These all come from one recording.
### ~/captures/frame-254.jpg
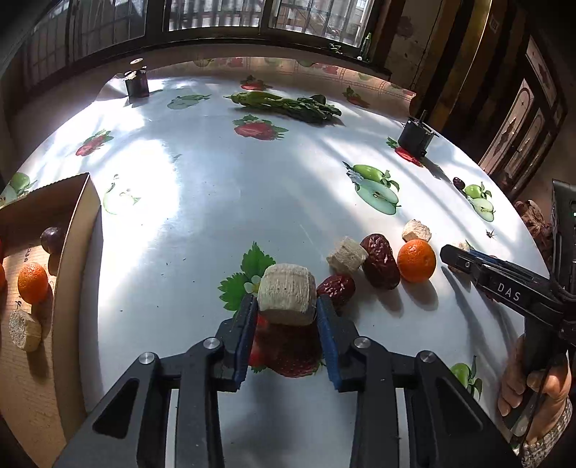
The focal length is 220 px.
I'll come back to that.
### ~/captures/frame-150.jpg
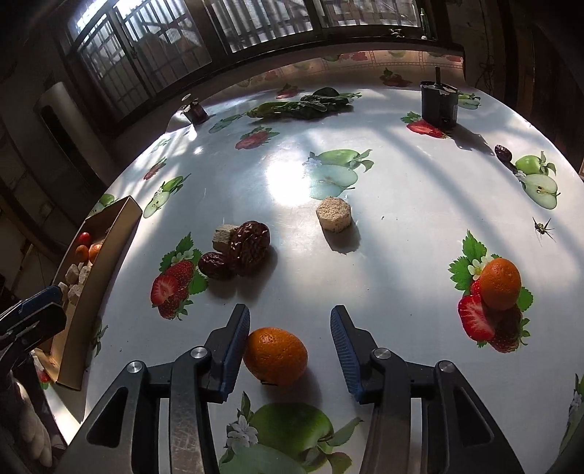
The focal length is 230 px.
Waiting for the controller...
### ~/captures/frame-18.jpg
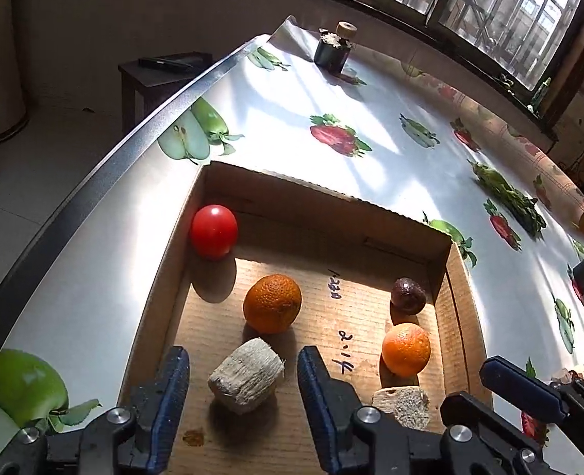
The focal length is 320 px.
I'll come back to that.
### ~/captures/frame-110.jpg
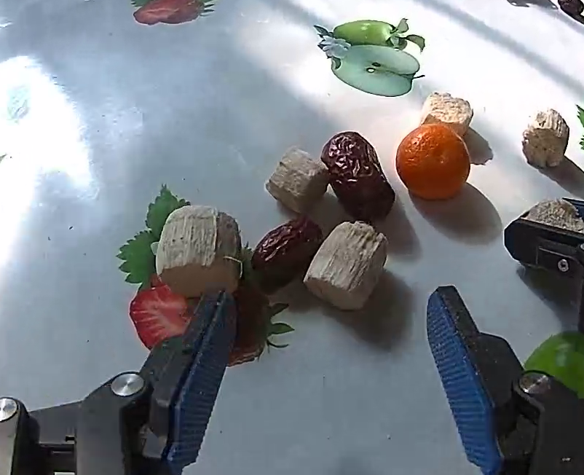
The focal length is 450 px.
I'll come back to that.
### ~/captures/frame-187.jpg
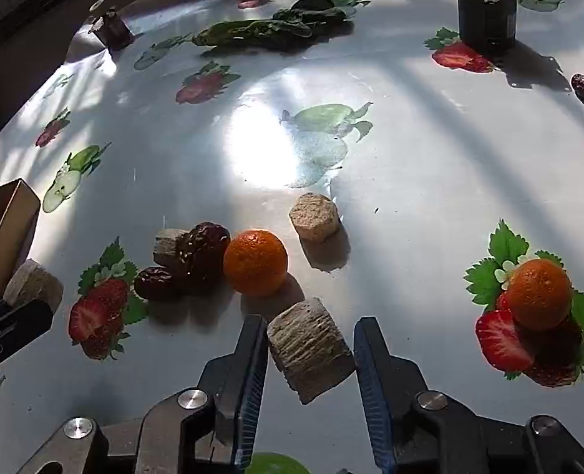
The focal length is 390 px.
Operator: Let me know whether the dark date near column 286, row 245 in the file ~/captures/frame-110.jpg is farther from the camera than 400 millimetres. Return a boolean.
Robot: false
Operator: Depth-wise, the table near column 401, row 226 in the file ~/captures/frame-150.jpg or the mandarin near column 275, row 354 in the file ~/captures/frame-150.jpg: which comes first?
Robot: the mandarin
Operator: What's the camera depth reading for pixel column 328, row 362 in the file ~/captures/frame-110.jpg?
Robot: around 172 millimetres
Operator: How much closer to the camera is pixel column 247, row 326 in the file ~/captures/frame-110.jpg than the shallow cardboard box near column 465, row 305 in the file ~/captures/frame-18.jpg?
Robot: 28 millimetres
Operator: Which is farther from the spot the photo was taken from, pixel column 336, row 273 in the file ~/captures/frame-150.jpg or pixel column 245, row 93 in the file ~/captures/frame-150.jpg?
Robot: pixel column 245, row 93 in the file ~/captures/frame-150.jpg
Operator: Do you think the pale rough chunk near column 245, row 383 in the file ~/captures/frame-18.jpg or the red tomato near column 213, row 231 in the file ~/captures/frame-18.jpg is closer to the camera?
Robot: the pale rough chunk
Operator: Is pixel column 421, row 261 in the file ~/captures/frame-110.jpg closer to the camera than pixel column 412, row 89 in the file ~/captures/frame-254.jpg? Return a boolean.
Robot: true
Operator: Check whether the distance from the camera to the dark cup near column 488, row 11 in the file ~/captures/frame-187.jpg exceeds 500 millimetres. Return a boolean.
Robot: false
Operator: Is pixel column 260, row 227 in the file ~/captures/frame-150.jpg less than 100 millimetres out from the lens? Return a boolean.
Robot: false
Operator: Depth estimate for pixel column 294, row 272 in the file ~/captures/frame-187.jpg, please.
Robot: around 217 millimetres
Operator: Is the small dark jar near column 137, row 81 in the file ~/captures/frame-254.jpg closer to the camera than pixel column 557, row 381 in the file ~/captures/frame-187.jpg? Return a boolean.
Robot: false
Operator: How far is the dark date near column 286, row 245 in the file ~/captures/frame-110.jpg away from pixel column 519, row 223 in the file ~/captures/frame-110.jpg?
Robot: around 99 millimetres
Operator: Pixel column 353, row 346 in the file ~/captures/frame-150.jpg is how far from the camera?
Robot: around 87 millimetres
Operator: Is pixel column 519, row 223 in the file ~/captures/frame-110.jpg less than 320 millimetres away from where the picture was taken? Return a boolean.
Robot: true
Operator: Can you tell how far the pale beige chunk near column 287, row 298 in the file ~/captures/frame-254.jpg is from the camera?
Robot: around 112 millimetres
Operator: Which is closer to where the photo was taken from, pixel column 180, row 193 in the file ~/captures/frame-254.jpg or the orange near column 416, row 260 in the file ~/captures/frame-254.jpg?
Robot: the orange near column 416, row 260 in the file ~/captures/frame-254.jpg
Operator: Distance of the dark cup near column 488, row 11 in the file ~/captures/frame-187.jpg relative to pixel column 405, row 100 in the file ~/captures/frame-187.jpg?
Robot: around 124 millimetres
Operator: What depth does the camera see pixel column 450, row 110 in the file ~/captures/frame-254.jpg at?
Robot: around 834 millimetres
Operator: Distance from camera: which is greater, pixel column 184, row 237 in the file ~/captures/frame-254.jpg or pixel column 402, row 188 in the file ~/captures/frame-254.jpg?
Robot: pixel column 402, row 188 in the file ~/captures/frame-254.jpg
